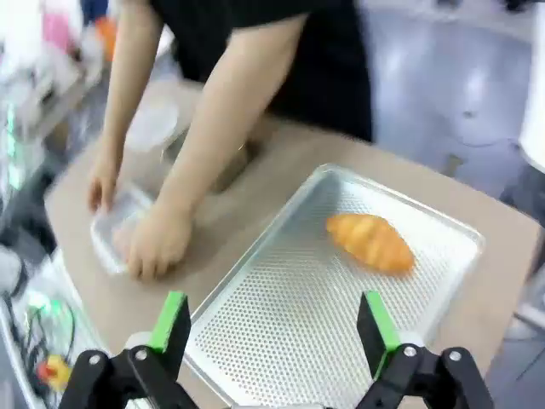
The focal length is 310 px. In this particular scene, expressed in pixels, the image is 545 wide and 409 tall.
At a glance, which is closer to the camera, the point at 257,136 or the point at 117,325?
the point at 117,325

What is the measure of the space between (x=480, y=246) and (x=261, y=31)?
1.490 ft

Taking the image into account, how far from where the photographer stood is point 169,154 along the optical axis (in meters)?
0.661

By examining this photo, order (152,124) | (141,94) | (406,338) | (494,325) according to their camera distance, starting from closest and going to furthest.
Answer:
(406,338)
(494,325)
(141,94)
(152,124)

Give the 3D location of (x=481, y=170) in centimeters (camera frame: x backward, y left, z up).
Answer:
(-140.0, -113.4, 21.7)

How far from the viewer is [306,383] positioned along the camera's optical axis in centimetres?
36.0

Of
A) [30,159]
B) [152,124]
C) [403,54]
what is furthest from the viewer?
[403,54]

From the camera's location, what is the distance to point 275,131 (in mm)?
653

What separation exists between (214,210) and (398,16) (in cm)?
312.9

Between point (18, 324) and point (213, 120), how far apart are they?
2.948ft

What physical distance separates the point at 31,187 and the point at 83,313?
1.222m

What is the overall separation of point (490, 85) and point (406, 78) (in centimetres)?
65.5

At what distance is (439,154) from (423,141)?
0.442 feet

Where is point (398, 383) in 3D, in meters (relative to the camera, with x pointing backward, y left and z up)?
(-0.076, -0.037, -0.051)

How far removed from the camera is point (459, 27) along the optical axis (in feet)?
7.287

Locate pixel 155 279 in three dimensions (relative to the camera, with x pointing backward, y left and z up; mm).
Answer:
(-532, 218, -128)

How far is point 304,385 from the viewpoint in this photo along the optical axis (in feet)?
1.183

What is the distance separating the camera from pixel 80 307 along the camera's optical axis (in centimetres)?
72.9

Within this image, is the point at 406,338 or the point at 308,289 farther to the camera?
the point at 308,289

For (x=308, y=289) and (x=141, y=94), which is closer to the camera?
(x=308, y=289)

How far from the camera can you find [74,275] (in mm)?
609

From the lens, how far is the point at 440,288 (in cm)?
37.4

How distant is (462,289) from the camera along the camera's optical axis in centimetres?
36.2
